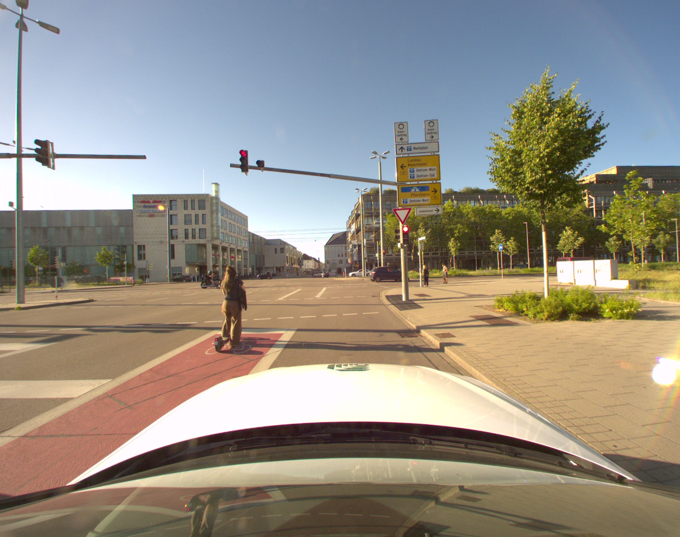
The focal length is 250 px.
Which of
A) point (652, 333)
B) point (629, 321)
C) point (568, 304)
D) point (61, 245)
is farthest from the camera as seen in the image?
point (61, 245)

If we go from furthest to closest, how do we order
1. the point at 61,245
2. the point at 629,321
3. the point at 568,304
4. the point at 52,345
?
the point at 61,245
the point at 568,304
the point at 629,321
the point at 52,345

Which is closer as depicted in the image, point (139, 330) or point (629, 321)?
point (629, 321)

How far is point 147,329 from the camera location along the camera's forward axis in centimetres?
663

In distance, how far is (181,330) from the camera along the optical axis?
6330 mm

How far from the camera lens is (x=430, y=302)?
10.2 m

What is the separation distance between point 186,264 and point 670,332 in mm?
72206

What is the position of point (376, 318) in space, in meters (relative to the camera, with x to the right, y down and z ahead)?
(0.93, 1.51, 7.50)

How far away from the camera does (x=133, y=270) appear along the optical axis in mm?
60037

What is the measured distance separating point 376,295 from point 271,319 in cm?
741

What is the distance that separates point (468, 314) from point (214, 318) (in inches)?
302

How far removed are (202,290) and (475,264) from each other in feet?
233

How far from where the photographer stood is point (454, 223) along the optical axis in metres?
61.6

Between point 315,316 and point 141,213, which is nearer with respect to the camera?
point 315,316

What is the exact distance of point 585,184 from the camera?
686 cm

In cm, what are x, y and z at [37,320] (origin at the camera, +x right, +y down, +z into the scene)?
(-983, 168, 815)

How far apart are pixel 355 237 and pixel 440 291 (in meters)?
56.5

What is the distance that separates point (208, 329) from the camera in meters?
6.48

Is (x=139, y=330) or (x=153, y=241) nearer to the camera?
(x=139, y=330)

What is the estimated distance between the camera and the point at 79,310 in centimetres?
1036

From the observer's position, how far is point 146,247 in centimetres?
6037

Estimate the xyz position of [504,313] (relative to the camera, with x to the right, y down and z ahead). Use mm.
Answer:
(4549, 1312, 7259)

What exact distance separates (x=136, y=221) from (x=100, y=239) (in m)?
9.06
